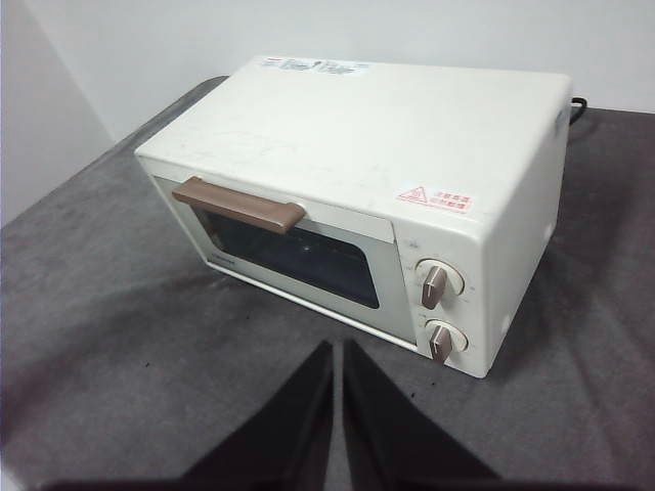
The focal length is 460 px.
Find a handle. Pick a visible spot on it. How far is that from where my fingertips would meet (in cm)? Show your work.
Where the fingertips would meet: pixel (339, 354), depth ~ 12.3 cm
Handle: pixel (276, 217), depth ~ 35.9 cm
Ahead = object depth - fingertip depth = 35.9 - 12.3 = 23.6 cm
Right of the fingertips ~ -4.7 cm
Down from the fingertips ~ -5.1 cm
Distance = sqrt(ahead**2 + right**2 + down**2) = sqrt(23.6**2 + (-4.7)**2 + (-5.1)**2) = 24.6 cm
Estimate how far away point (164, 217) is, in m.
0.730
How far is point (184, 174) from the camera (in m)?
0.436
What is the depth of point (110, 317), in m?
0.597
